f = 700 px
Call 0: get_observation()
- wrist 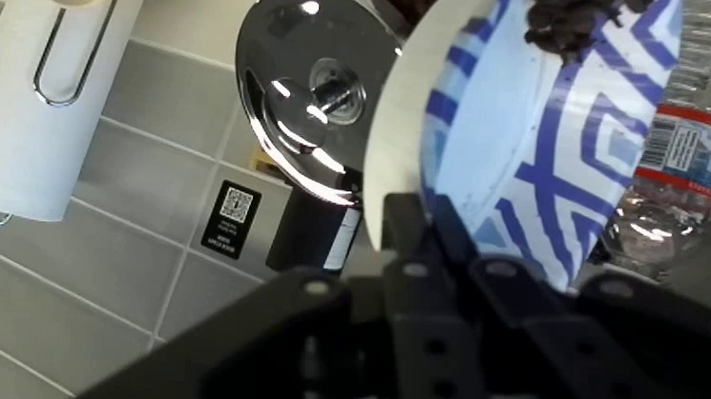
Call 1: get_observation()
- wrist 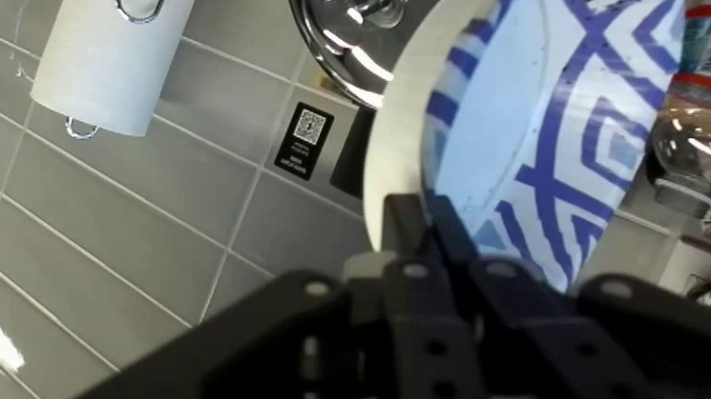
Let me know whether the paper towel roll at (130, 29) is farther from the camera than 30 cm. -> Yep.
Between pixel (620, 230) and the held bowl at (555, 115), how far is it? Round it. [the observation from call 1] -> Approximately 38 cm.
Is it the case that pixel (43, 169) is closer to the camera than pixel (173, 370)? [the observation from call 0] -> Nope.
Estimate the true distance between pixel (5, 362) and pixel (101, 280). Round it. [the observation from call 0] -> Approximately 16 cm.
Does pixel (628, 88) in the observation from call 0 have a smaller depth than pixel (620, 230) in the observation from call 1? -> Yep.
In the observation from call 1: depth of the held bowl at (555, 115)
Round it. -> Approximately 23 cm.
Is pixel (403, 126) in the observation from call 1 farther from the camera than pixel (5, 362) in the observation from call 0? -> Nope.
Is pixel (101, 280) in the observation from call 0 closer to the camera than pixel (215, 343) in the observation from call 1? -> Nope.
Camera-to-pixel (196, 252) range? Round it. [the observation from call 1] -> Approximately 78 cm.
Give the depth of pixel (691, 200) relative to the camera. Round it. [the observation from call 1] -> Approximately 36 cm.
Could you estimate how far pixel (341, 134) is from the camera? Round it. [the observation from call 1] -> Approximately 70 cm.
